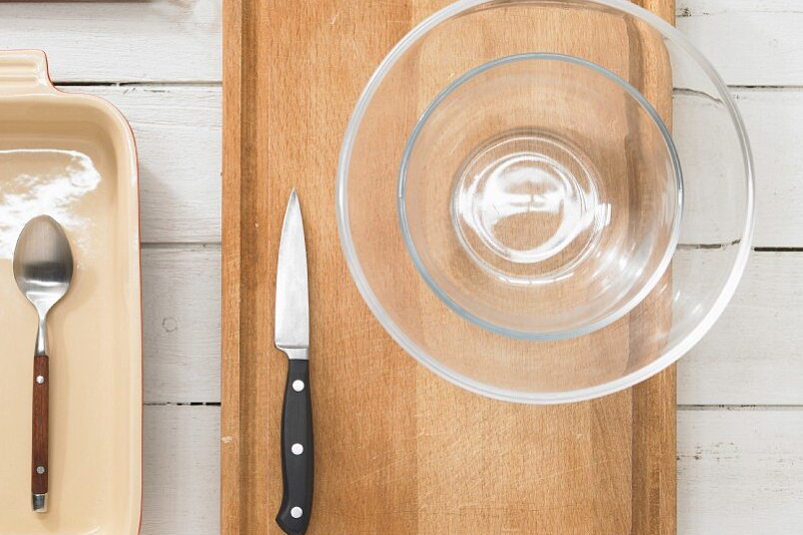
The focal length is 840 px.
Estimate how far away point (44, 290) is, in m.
0.59
